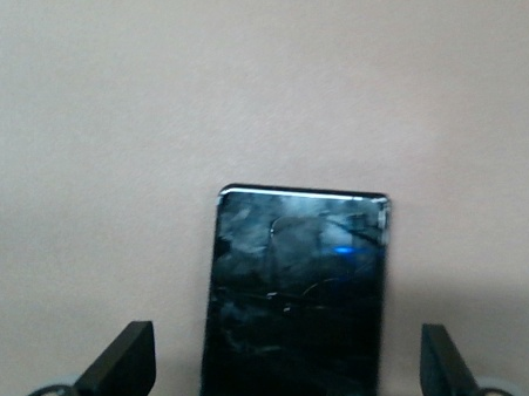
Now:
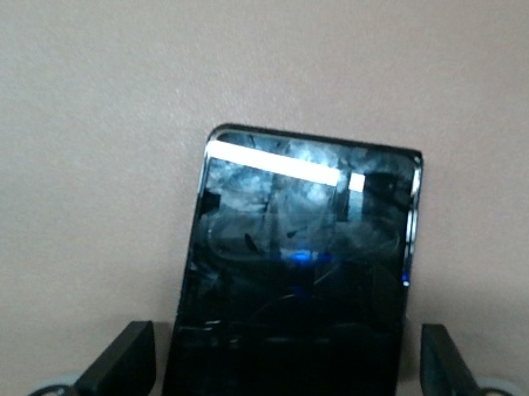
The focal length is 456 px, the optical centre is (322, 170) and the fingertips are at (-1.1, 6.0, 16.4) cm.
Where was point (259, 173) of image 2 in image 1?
[259, 222]
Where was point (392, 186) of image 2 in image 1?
[365, 225]
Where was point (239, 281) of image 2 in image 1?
[250, 308]
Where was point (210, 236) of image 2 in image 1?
[225, 273]
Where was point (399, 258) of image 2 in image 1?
[374, 281]
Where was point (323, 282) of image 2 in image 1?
[314, 304]
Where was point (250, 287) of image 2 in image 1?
[258, 312]
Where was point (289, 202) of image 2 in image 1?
[284, 243]
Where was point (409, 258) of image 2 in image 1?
[383, 279]
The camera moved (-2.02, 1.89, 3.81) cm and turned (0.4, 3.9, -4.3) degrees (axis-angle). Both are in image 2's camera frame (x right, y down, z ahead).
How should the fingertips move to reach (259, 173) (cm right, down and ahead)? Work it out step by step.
In image 1: (259, 222)
Lens distortion: small
Without the rotation = (259, 222) rotated by (-0.4, -3.9, 4.3) degrees = (223, 220)
Disparity in y = 220 - 173 = 47 px
Pixels from centre = 220 - 170 = 50 px
Depth = (focal length * move down - pixels from centre * move ahead) / disparity = (456 * 1.89 - 50 * 3.81) / 47 = (861.84 - 190.5) / 47 = 671.34 / 47 = 14.3 cm
Right of the camera = (x - centre x) * depth / focal length = (259 - 322) * 14.3 / 456 = -2.0 cm
Down from the camera = (y - centre y) * depth / focal length = (173 - 170) * 14.3 / 456 = 0.1 cm
Offset = (right, down, depth) - fingertips = (-2.0, 0.1, 14.3) - (-1.1, 6.0, 16.4) = (-0.9, -5.9, -2.1) cm
Would closing now pinch that exact spot? no
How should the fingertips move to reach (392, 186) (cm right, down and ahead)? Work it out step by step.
In image 1: (365, 225)
Lens distortion: small
Without the rotation = (365, 225) rotated by (-0.4, -3.9, 4.3) degrees = (330, 230)
Disparity in x = 330 - 392 = -62 px
Pixels from centre = 330 - 322 = 8 px
Depth = (focal length * move right - pixels from centre * move ahead) / disparity = (456 * (-2.02) - 8 * 3.81) / (-62) = (-921.12 - 30.48) / (-62) = -951.6 / (-62) = 15.3 cm
Right of the camera = (x - centre x) * depth / focal length = (392 - 322) * 15.3 / 456 = 2.3 cm
Down from the camera = (y - centre y) * depth / focal length = (186 - 170) * 15.3 / 456 = 0.5 cm
Offset = (right, down, depth) - fingertips = (2.3, 0.5, 15.3) - (-1.1, 6.0, 16.4) = (3.4, -5.5, -1.1) cm
Would closing now pinch that exact spot? no
